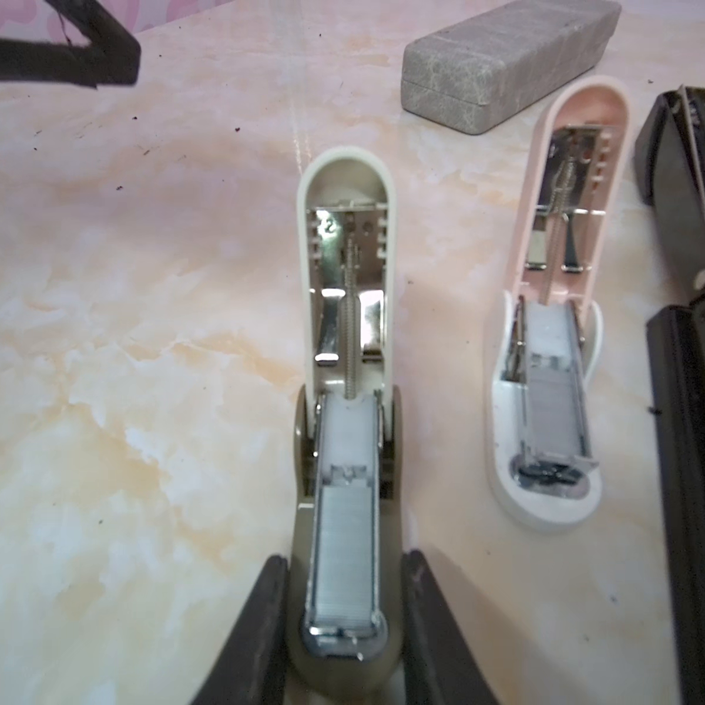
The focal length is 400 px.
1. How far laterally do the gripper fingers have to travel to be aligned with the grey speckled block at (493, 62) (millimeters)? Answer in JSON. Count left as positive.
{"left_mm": -87}
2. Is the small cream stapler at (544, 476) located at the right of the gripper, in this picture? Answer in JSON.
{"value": true}
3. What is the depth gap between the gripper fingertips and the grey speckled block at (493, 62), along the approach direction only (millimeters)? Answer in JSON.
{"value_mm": 197}
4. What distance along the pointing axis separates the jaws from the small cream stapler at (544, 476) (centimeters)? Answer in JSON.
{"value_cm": 1.6}
